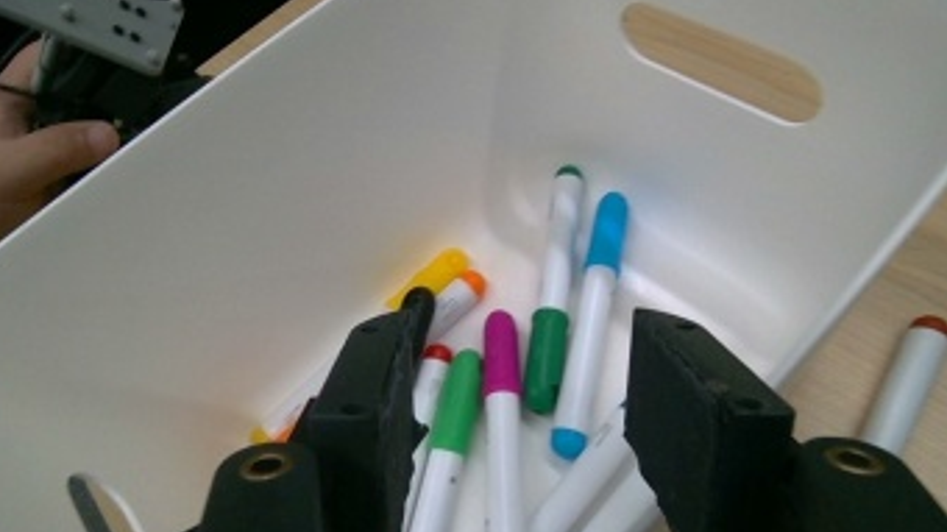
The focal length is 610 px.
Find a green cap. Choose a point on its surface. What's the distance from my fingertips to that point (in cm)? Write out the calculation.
Where the fingertips would meet: pixel (517, 350), depth ≈ 11.2 cm
Green cap: pixel (455, 413), depth ≈ 25.2 cm
Forward = object depth − fingertip depth = 25.2 − 11.2 = 14.0 cm
Right of the fingertips ≈ -1.5 cm
Down from the fingertips ≈ 3.5 cm
Distance = √(forward² + right² + down²) = √(14.0² + (-1.5)² + 3.5²) = 14.5 cm
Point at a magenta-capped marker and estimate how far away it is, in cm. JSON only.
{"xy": [502, 338], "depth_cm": 26.7}
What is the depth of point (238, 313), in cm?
24.7
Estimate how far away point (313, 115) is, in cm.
22.4
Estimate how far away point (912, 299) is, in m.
0.261
